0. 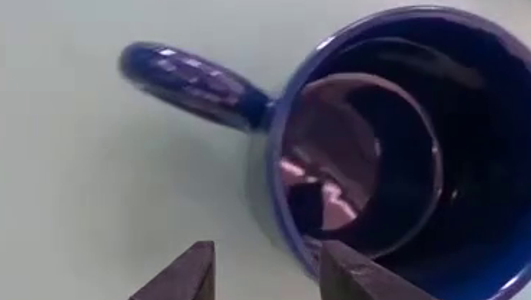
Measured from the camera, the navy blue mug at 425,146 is 216 millimeters away.
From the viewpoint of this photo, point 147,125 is 228 millimeters away.
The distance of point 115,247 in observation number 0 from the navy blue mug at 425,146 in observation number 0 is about 153 millimeters.
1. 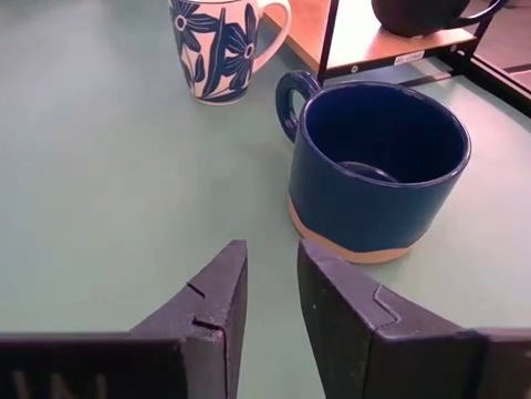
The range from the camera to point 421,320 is 63 millimeters.
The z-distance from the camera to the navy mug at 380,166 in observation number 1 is 305 millimeters.
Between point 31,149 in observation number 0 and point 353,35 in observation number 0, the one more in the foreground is point 353,35 in observation number 0.
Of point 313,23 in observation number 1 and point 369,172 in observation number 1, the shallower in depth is point 369,172 in observation number 1.
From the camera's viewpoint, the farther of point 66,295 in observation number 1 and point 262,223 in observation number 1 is point 262,223 in observation number 1.
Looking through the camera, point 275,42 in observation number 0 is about 239 millimeters away.
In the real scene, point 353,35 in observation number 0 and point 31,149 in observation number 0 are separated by 160 millimeters, point to point.
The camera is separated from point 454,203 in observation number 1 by 303 millimeters.
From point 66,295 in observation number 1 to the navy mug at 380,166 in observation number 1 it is 256 millimeters.
